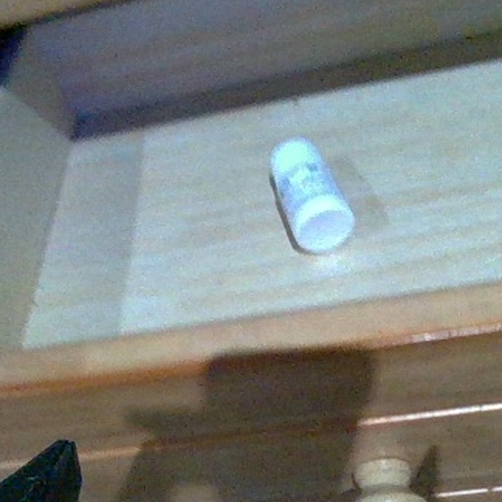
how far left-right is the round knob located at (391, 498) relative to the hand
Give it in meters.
Should be 0.029 m right.
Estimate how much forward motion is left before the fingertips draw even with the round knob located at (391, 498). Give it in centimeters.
Approximately 6.2 cm.
